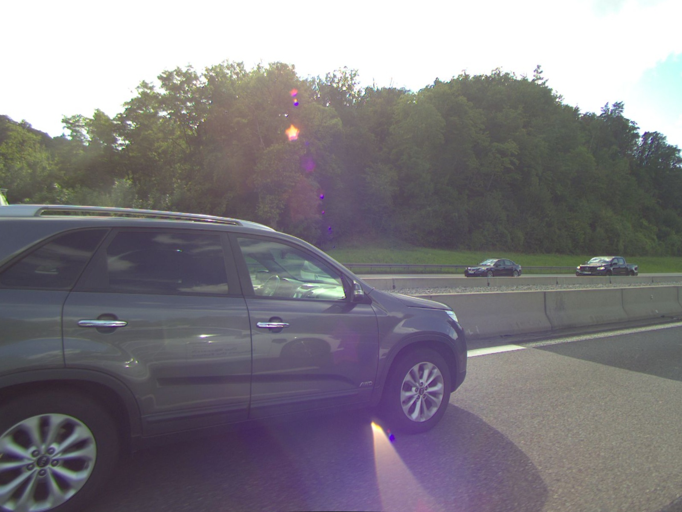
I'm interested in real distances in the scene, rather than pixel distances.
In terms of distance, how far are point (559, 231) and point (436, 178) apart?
26856 millimetres

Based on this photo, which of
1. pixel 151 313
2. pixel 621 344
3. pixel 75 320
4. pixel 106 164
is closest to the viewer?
pixel 75 320

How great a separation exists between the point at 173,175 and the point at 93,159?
898cm

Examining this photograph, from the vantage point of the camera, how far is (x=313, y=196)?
149ft

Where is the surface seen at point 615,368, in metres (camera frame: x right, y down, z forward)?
(3.84, 1.51, 5.89)

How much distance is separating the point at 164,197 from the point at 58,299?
138 ft

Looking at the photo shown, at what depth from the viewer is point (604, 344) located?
7.62 m

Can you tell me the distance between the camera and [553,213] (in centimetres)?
7701

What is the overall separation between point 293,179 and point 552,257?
3856 cm

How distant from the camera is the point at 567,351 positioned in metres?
6.83

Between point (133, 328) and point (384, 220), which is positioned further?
point (384, 220)

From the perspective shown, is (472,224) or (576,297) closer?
(576,297)

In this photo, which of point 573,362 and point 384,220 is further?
point 384,220

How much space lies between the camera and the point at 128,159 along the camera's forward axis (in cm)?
5187

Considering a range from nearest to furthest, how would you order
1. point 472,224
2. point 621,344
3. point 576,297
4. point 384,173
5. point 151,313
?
1. point 151,313
2. point 621,344
3. point 576,297
4. point 384,173
5. point 472,224

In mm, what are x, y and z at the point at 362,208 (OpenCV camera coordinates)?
(3047, -6314, 58294)

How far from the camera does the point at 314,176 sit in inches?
1972

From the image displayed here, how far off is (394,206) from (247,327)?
196ft

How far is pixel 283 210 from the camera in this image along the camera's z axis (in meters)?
54.8

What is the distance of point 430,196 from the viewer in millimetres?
60957

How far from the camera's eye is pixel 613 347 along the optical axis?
7235 mm

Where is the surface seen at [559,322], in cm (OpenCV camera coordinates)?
(502, 147, 969)

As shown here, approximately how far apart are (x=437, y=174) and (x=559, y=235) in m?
25.6
